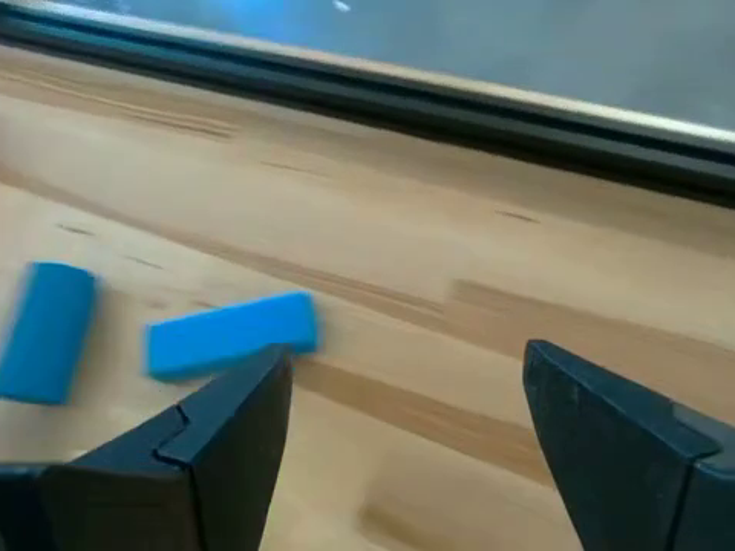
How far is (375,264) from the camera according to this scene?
239 mm

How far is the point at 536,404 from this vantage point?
9.8cm

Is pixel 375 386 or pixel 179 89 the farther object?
pixel 179 89

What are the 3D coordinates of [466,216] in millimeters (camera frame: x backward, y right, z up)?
(-241, 48, 29)

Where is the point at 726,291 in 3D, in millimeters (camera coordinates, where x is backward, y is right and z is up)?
(-209, 152, -7)

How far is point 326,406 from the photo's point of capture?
0.21 m

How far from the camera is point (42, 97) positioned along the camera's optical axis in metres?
0.32

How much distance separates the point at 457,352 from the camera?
216mm

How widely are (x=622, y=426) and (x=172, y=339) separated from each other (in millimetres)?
196

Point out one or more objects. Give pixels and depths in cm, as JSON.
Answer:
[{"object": "blue bar", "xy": [231, 335], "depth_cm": 21.9}]

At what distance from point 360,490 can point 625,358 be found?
12.1 cm

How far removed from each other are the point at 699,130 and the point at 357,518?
0.23 metres

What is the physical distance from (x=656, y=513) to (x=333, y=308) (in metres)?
0.18

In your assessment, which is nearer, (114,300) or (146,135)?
(114,300)

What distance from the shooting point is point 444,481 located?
19.7cm

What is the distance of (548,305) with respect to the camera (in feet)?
0.72

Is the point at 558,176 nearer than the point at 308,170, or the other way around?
the point at 558,176

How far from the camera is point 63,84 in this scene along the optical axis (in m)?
0.32
